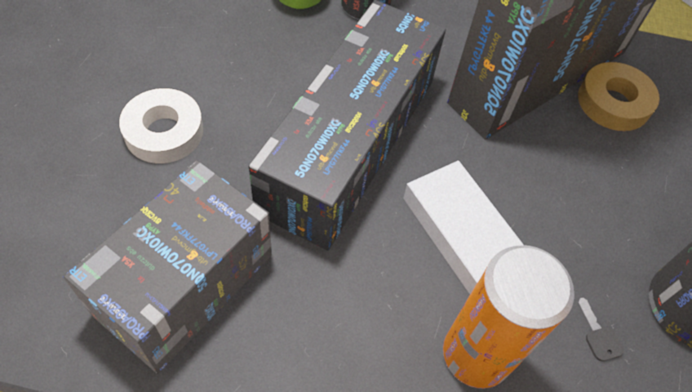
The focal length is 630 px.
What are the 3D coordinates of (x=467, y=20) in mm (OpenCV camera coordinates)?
(130, -188, 678)

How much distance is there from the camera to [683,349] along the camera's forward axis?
1.625ft

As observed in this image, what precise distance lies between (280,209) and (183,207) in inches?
3.22

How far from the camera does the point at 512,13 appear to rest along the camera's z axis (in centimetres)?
48.3

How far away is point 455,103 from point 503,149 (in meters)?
0.063

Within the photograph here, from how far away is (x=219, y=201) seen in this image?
0.458 meters

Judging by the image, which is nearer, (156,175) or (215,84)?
(156,175)

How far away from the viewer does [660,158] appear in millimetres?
595

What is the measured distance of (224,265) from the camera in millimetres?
443

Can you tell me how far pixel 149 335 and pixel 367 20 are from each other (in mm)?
326

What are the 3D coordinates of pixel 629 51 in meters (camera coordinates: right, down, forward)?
(0.301, -0.154, 0.670)

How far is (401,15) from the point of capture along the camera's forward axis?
57.0 centimetres

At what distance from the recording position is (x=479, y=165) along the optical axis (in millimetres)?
577

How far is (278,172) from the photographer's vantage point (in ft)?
1.545

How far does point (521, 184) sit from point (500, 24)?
0.147m

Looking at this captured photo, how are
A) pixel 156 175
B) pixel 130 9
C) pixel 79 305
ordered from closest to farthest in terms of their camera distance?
pixel 79 305
pixel 156 175
pixel 130 9

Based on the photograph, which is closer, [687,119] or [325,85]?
[325,85]

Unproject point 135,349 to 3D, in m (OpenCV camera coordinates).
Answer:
(-0.148, 0.108, 0.442)

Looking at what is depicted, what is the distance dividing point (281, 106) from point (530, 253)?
0.995 feet

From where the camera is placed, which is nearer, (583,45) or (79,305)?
(79,305)

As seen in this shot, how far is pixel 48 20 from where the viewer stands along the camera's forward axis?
0.637m

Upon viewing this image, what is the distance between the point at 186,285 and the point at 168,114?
21.3cm

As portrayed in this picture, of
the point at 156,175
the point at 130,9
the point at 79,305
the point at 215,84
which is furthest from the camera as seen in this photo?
the point at 130,9
